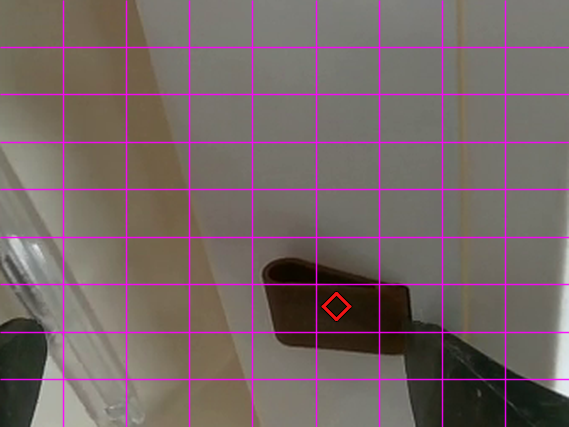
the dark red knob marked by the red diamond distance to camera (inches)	6.1
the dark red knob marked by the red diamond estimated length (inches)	1.4
